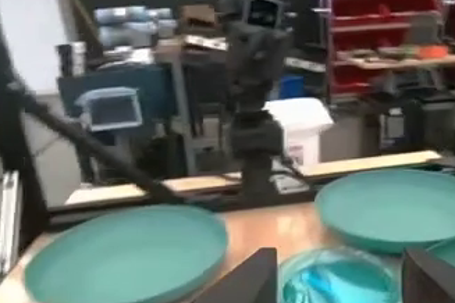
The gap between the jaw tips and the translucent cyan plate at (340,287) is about 42.3 cm.
